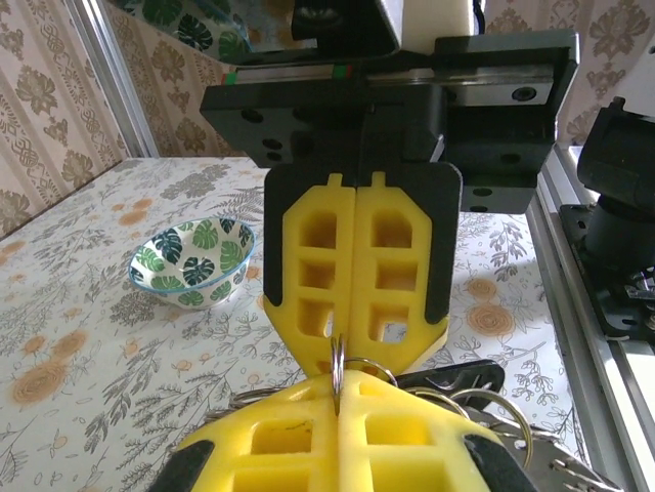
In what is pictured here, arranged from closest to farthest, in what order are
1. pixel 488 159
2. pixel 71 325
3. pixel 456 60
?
pixel 456 60, pixel 488 159, pixel 71 325

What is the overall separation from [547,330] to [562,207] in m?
0.195

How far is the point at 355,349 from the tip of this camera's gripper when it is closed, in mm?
14

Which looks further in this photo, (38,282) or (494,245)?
(38,282)

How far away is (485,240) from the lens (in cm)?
44.5

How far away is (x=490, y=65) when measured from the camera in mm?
103

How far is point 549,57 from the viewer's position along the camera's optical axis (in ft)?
0.325

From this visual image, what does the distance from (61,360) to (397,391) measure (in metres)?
0.395

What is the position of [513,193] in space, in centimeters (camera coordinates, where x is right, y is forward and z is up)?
(6.2, 13.5, 1.8)

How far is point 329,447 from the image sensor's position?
0.062 m

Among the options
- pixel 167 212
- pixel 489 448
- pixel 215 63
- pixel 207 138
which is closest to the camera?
pixel 489 448

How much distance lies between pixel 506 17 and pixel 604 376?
482 mm

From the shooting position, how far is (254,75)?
12.0 cm

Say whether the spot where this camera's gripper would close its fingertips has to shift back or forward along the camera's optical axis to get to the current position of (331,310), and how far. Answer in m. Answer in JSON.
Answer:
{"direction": "forward", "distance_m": 0.017}

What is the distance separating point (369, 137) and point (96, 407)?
335 mm

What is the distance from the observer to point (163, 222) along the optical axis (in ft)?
1.821

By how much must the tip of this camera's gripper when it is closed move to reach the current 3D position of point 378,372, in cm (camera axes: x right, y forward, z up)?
(1.0, 0.9, 0.2)

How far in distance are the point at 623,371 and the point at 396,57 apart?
31.4 cm

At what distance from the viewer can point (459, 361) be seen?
31.9cm

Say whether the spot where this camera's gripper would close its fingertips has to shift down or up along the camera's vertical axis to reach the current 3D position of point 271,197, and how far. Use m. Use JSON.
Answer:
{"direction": "up", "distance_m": 0.048}

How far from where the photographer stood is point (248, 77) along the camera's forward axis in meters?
0.120

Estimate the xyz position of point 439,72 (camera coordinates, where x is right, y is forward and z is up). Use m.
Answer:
(0.029, 0.107, 0.047)

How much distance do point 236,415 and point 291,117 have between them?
0.080m

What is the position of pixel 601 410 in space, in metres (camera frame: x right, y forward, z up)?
(0.190, 0.277, -0.115)

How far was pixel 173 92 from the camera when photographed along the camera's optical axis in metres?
0.745

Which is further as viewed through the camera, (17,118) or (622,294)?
(17,118)
